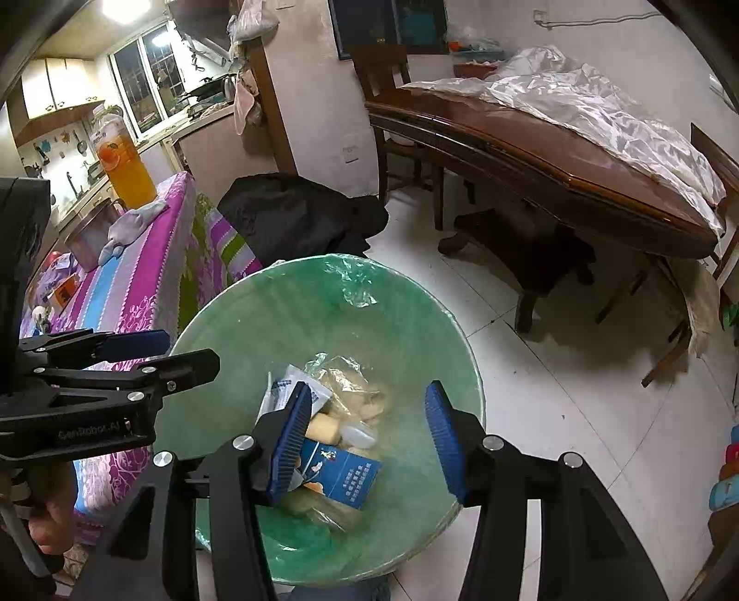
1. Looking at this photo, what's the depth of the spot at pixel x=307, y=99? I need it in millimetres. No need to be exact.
Around 1091 mm
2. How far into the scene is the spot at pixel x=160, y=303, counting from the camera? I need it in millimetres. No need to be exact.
Around 270 mm
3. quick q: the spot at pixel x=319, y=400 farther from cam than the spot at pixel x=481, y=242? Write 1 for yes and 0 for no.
0
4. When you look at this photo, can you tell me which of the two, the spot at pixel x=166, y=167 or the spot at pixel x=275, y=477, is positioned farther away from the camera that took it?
The spot at pixel x=166, y=167
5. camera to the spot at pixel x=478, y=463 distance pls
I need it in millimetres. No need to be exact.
Around 70 mm
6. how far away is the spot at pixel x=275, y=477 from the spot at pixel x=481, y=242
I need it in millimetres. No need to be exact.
Around 1131 mm
